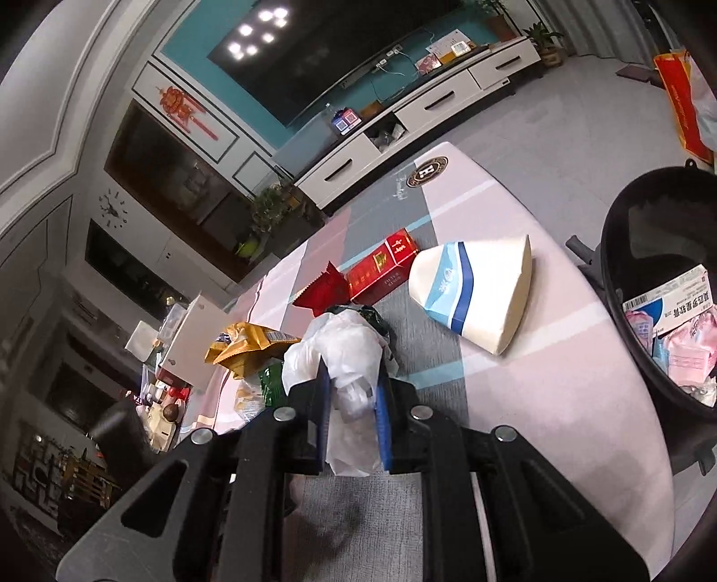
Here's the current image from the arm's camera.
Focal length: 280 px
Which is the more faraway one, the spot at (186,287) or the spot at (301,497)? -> The spot at (186,287)
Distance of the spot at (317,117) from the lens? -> 5.1 ft
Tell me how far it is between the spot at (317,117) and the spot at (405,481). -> 6.3 ft
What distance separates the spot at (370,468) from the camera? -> 0.3 ft
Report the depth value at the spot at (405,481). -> 0.5 ft
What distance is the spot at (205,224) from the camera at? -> 9.6 ft
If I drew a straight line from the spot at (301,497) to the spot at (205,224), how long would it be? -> 11.1 ft
